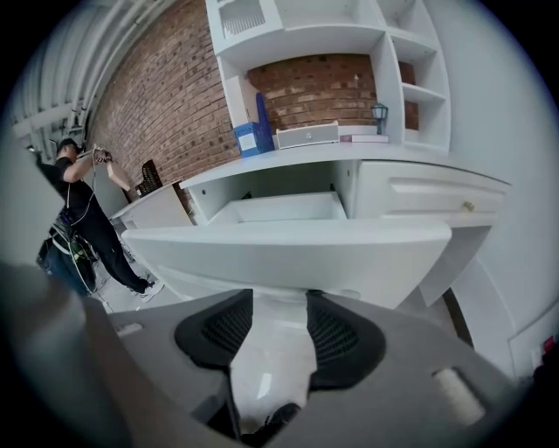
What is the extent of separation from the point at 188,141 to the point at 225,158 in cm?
37.3

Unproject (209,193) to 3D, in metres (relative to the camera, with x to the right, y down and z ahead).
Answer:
(-0.215, -0.090, 0.358)

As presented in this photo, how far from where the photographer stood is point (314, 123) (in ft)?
2.147

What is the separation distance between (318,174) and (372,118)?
1.751 ft

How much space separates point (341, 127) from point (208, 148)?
35.51 inches

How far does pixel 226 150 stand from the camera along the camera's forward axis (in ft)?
2.719

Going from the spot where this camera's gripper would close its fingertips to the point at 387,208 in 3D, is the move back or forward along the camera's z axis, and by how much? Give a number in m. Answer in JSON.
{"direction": "forward", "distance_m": 0.105}

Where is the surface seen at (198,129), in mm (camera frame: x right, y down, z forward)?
(-608, -697, 748)

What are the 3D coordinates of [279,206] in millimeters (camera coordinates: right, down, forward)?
(-5, -54, 395)

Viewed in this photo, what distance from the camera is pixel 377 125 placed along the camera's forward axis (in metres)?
0.455

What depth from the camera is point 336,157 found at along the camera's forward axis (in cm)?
18.6

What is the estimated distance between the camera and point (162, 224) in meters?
0.857

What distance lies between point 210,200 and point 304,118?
707mm

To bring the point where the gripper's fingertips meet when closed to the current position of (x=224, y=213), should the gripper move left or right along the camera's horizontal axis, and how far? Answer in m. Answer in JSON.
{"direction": "left", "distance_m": 0.172}

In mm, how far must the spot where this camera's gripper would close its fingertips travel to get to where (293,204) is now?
301

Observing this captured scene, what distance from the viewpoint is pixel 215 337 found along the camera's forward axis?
5.9 cm

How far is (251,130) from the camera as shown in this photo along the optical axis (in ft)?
1.404

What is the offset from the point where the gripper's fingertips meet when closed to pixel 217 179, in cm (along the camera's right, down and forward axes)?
(-20.0, -19.7, 28.6)

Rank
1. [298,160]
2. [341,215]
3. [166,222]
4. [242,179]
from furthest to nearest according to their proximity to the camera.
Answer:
[166,222] > [242,179] > [341,215] > [298,160]

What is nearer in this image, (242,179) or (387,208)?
(387,208)

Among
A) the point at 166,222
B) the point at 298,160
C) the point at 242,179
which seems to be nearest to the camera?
the point at 298,160

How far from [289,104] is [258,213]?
0.695 meters

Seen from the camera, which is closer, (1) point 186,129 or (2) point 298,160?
(2) point 298,160

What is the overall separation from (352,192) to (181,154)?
1.286 metres

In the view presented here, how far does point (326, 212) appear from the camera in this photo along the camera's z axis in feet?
1.213

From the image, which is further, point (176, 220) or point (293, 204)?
point (176, 220)

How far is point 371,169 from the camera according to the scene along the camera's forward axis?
0.591 ft
